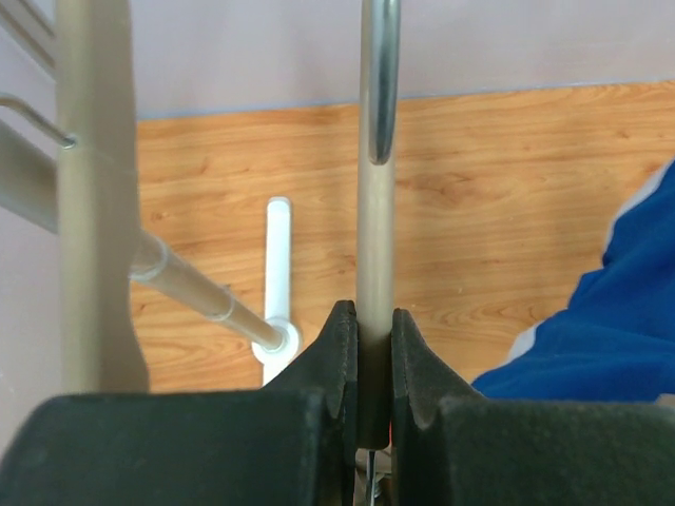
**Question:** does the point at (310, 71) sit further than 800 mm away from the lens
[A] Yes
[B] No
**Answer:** B

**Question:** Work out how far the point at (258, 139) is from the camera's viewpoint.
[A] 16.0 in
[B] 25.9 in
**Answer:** B

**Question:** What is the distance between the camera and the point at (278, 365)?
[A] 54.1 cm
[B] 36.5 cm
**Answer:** A

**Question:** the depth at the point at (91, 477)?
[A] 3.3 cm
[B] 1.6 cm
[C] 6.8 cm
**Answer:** A

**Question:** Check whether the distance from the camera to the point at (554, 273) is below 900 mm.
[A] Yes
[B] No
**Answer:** A

